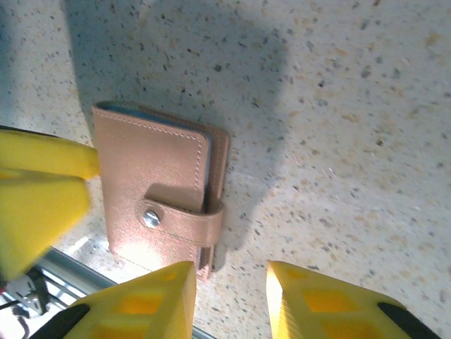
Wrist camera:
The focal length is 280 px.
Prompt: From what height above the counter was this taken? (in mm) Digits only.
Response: 120

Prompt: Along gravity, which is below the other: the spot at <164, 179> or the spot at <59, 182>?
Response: spot at <164, 179>

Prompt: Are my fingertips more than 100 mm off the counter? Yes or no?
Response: No.

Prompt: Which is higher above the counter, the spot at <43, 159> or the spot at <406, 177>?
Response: spot at <43, 159>

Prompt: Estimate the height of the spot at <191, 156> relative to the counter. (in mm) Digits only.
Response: 18

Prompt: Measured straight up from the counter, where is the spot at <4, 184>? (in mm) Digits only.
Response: 82

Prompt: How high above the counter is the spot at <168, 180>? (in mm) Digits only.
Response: 19

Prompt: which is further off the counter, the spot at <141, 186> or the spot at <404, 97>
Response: spot at <141, 186>

